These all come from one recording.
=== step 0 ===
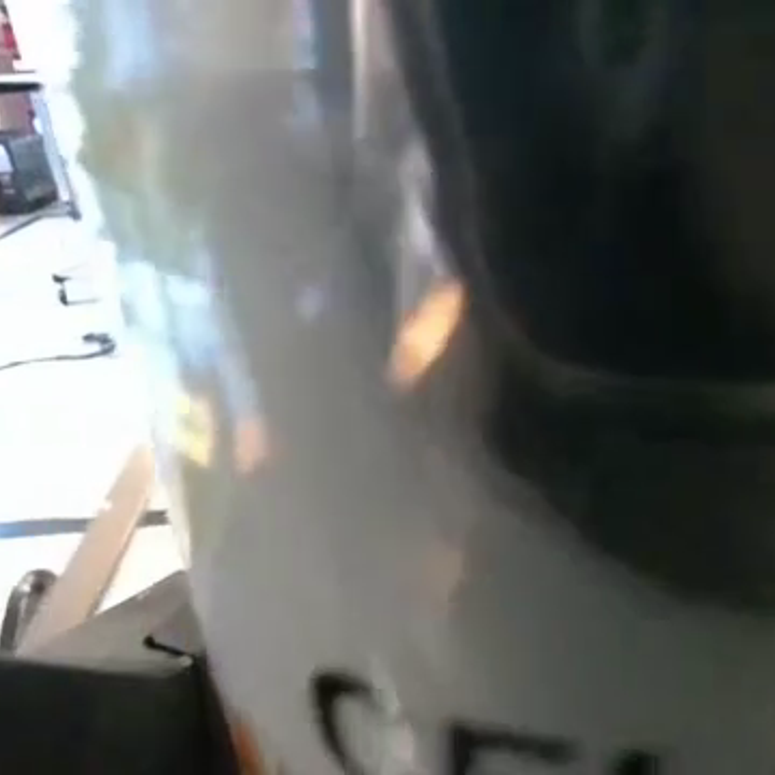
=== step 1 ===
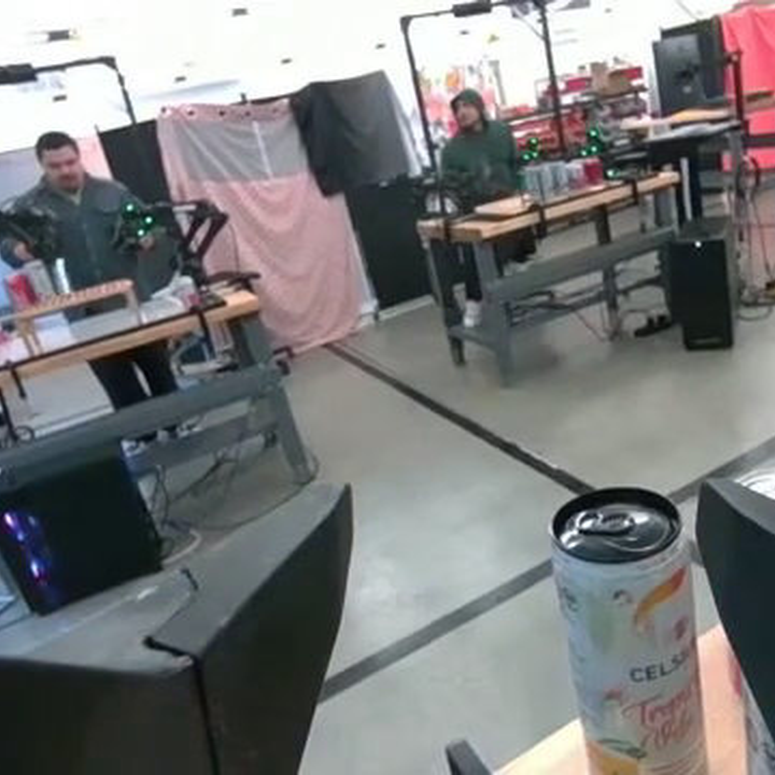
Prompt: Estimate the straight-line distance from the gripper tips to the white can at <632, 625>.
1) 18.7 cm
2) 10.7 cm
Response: 1)

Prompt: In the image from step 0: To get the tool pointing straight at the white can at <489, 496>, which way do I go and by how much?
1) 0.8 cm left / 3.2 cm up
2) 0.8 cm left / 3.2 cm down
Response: 1)

